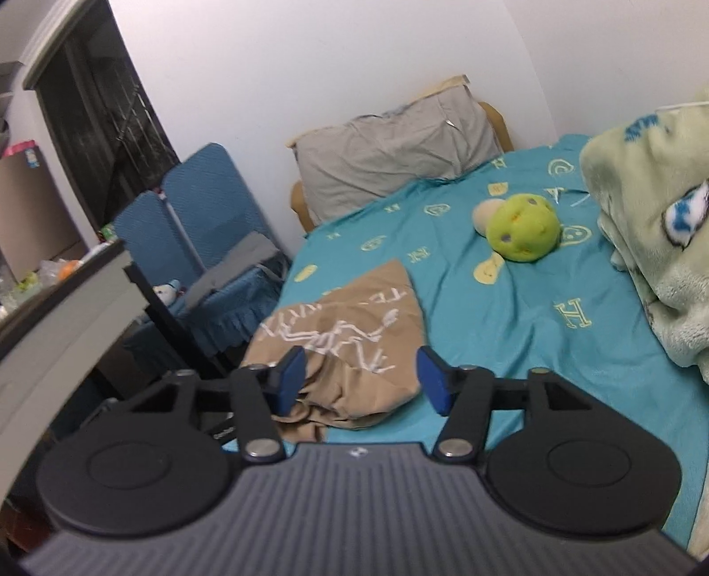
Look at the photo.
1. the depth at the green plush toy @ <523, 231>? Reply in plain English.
From the lens, the green plush toy @ <523, 231> is about 47.3 centimetres away.
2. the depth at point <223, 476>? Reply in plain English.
From the lens, point <223, 476> is about 4.6 centimetres away.
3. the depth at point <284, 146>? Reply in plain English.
From the lens, point <284, 146> is about 121.5 centimetres away.
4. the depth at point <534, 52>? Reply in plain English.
From the lens, point <534, 52> is about 91.2 centimetres away.
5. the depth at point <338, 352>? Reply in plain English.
From the lens, point <338, 352> is about 41.6 centimetres away.
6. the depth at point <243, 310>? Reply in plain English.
From the lens, point <243, 310> is about 107.5 centimetres away.
